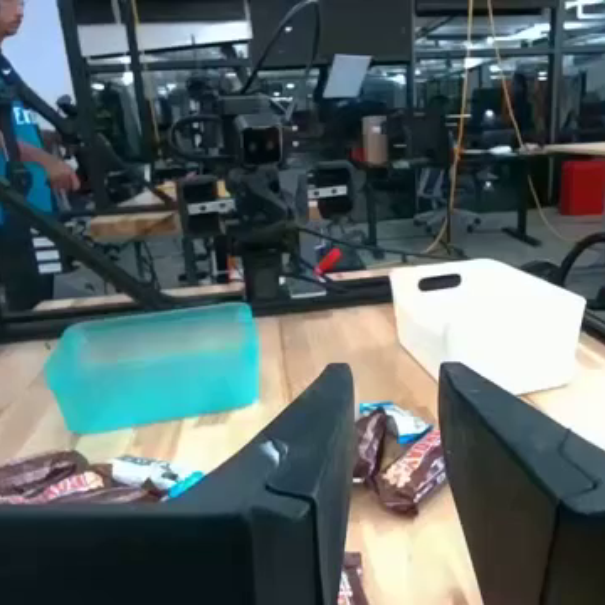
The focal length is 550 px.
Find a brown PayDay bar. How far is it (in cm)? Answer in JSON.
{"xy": [405, 484], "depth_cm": 36.4}
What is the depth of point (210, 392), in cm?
50.1
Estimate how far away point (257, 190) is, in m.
0.544
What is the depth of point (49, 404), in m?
0.535
